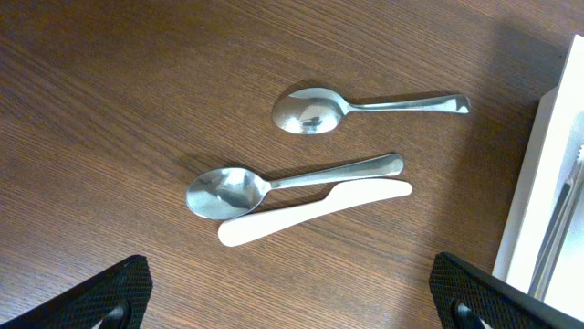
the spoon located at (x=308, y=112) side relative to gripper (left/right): right
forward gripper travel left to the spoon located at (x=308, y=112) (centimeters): 18.8
